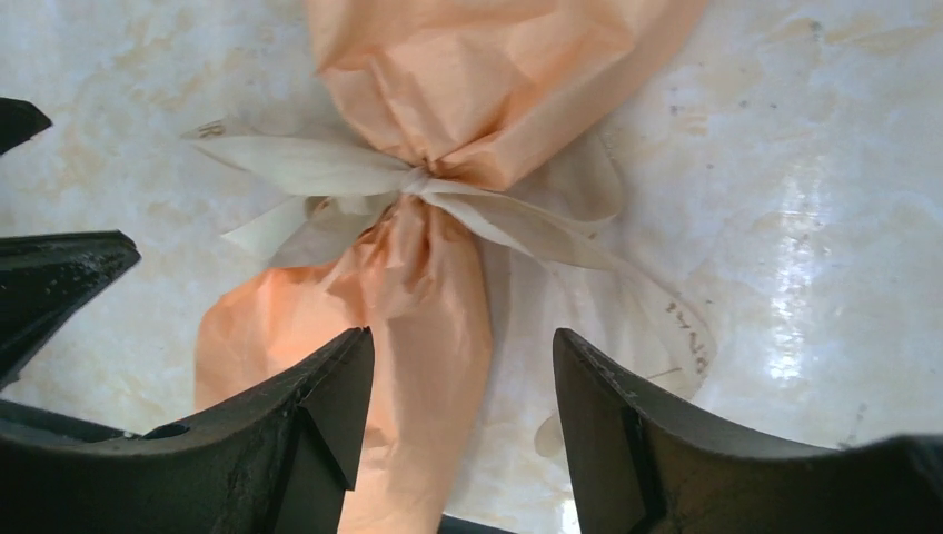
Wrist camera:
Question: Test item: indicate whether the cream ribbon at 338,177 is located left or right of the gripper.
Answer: left

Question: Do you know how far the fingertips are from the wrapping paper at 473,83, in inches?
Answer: approx. 3.4 inches

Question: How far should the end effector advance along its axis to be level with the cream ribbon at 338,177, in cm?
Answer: approx. 6.8 centimetres

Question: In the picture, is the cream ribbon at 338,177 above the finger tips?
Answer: yes

